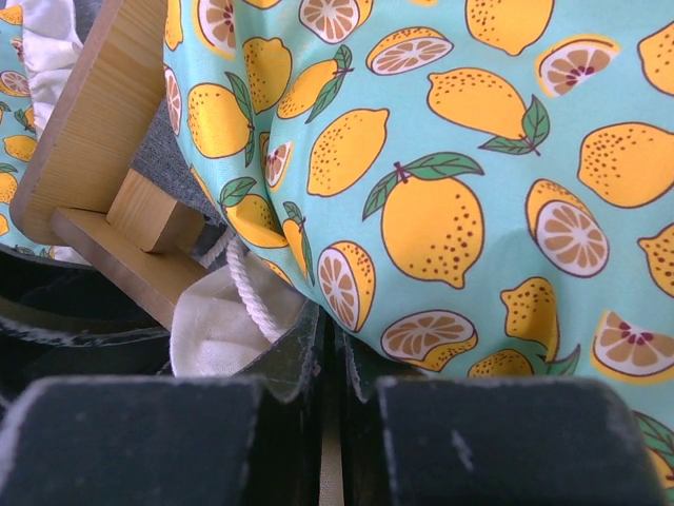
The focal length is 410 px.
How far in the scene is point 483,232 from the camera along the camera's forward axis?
0.271ft

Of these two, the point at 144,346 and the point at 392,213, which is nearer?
the point at 392,213

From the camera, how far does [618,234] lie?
8.3 cm

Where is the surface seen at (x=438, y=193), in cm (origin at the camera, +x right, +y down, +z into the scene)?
(2.2, -1.3, 8.7)

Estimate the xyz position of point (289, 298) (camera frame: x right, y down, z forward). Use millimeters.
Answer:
(-16, 16, 147)

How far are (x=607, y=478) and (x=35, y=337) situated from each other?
0.474 feet

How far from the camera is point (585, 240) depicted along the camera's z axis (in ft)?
0.267

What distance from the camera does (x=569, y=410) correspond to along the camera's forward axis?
0.033m

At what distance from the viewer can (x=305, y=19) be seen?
124 millimetres

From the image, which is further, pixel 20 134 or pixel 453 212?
pixel 20 134

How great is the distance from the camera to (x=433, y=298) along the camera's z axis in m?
0.086

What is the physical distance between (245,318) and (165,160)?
8.1cm

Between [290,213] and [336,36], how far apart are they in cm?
5.6

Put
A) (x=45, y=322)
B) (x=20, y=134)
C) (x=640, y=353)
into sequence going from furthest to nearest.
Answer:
(x=20, y=134) > (x=45, y=322) > (x=640, y=353)

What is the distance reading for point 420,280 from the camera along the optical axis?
86 mm

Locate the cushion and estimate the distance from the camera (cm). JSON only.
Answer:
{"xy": [453, 158], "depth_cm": 8.9}

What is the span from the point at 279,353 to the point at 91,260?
121 mm

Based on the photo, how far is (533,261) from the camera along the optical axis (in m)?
0.082
